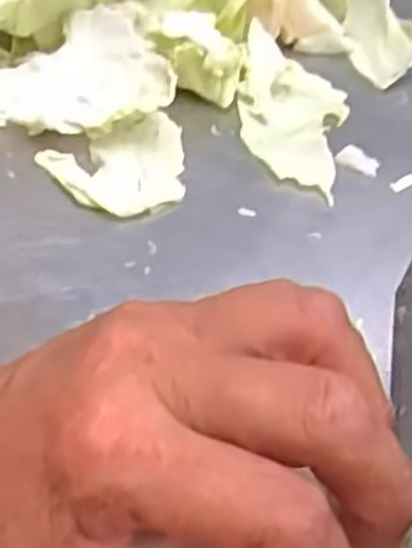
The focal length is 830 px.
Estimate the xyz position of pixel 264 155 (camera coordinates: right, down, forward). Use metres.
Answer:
(0.026, -0.053, 0.380)

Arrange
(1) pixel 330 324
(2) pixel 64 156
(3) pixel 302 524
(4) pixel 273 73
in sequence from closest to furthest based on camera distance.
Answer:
(3) pixel 302 524 → (1) pixel 330 324 → (2) pixel 64 156 → (4) pixel 273 73

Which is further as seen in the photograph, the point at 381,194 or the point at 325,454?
the point at 381,194

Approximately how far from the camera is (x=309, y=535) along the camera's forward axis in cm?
16.5

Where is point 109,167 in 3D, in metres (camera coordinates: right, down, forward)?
(-0.041, -0.045, 0.356)

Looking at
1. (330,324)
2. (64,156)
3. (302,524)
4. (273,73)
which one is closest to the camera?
(302,524)

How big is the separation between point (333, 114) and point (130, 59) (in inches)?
4.06

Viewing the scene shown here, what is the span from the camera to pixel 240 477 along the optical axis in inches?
6.46

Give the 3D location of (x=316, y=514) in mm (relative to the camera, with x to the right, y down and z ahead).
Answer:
(22, 49, 166)

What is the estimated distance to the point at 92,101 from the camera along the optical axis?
0.367m

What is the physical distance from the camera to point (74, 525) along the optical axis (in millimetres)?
170

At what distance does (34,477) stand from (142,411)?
27 mm

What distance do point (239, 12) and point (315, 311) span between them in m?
0.266

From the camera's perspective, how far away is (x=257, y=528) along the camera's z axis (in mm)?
163

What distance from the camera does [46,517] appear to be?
0.171 metres

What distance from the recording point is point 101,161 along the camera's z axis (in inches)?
14.10

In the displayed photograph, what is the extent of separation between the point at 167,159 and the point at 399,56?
0.493ft

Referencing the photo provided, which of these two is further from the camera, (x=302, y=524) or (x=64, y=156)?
(x=64, y=156)

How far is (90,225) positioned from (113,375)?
16.8cm

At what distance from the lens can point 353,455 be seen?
0.555 feet

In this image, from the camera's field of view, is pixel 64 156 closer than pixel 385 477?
No

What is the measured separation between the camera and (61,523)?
0.170 meters
